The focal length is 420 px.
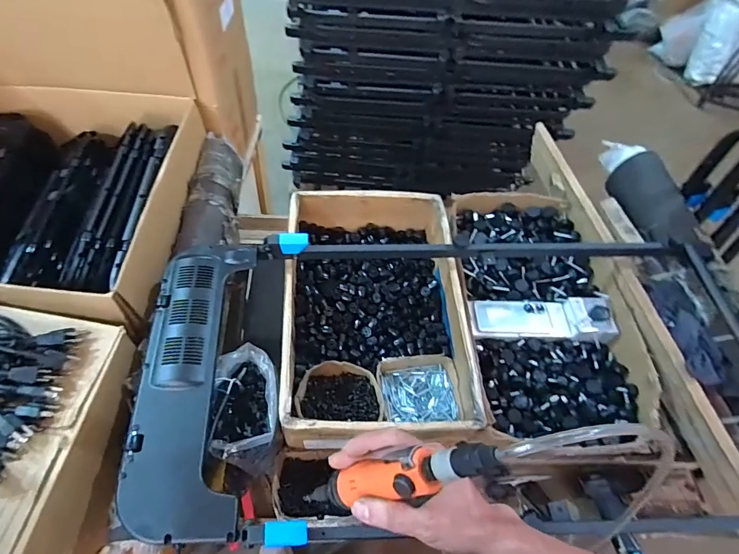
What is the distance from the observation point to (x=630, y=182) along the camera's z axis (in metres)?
1.118

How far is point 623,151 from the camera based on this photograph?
1169 millimetres

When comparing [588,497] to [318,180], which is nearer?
[588,497]

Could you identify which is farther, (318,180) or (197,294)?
(318,180)

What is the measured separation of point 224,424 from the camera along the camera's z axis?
696 millimetres

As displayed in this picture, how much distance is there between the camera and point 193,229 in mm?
857

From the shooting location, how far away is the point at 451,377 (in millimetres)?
869

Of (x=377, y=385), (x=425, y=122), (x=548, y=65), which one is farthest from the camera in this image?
(x=548, y=65)

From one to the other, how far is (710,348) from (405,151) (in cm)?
137.4

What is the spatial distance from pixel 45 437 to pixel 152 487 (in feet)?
0.618

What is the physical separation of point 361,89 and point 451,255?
95.2cm

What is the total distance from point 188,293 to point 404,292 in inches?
18.55

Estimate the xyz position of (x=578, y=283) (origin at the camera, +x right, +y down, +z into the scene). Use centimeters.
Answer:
(46.8, 1.5, 101.3)

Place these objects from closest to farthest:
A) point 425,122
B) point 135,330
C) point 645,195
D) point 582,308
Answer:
1. point 135,330
2. point 582,308
3. point 645,195
4. point 425,122

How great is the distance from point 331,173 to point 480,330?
4.559 ft

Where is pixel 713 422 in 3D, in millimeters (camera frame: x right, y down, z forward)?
(572, 244, 771)

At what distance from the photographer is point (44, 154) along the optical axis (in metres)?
0.957

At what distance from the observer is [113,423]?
2.171ft

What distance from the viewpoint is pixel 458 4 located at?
53.34 inches

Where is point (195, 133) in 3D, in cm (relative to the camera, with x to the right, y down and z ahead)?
(-41.8, -34.3, 97.0)

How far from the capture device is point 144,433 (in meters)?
0.591

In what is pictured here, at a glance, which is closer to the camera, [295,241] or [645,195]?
[295,241]

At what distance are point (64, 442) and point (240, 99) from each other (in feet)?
3.176
